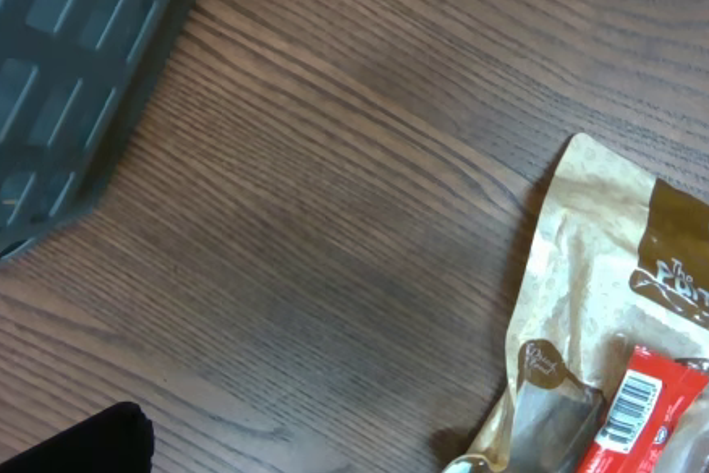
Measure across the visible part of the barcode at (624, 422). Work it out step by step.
True span: about 3.3 cm
Edges: (612, 449), (647, 374)
Span in pixels = sqrt((647 - 612)^2 + (449 - 374)^2) = 83 px
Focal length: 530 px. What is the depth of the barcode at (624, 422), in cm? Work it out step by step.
Distance = focal length * true span / span in pixels = 530 * 3.3 / 83 = 21.1 cm
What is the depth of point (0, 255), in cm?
19.5
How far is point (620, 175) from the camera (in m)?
0.239
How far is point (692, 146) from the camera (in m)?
0.242
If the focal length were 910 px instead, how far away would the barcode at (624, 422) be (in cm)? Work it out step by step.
Distance = focal length * true span / span in pixels = 910 * 3.3 / 83 = 36.2 cm
